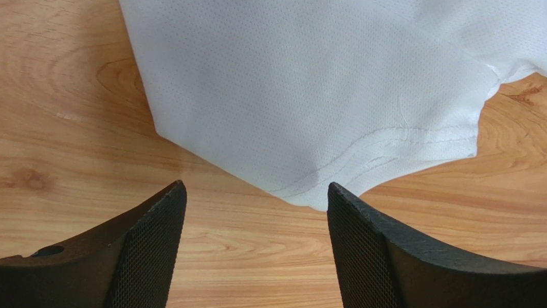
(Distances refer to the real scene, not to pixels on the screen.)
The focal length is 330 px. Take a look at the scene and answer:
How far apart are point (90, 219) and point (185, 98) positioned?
0.242ft

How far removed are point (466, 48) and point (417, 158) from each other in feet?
0.196

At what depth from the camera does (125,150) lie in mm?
139

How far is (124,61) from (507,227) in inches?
11.76

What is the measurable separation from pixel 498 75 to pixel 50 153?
214 mm

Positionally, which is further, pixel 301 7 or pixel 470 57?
pixel 470 57

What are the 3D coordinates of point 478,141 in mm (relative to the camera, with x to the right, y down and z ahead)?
(126, -8, 210)

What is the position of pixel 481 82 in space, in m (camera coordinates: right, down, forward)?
(0.104, -0.036, 0.171)

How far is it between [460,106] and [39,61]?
190 millimetres

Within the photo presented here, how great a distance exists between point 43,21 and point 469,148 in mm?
209

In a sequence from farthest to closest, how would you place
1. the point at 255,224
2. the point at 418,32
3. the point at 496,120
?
the point at 496,120 → the point at 255,224 → the point at 418,32

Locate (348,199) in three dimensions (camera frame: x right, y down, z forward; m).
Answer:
(0.027, 0.016, 0.123)

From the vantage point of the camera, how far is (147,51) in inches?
4.84

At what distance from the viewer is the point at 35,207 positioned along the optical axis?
139mm

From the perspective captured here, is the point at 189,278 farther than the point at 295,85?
Yes

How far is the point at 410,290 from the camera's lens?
0.071m

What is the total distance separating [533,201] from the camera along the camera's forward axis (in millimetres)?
264

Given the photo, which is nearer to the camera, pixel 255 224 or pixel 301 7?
pixel 301 7

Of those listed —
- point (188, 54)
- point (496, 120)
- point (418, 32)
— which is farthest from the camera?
point (496, 120)

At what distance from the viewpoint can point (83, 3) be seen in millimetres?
109

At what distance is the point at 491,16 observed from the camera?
152 millimetres

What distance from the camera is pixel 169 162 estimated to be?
0.149m

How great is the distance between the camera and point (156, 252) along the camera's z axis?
106 millimetres
